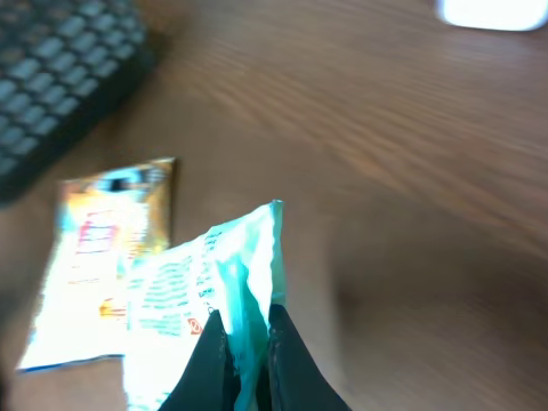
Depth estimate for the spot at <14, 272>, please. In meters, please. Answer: 0.407 meters
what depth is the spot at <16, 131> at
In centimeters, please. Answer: 42.1 centimeters
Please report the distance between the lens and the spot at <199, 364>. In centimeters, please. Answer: 6.8 centimeters
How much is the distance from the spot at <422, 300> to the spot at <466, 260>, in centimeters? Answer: 4.5 centimeters
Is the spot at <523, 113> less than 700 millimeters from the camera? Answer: Yes
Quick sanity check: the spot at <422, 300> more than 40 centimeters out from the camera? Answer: No
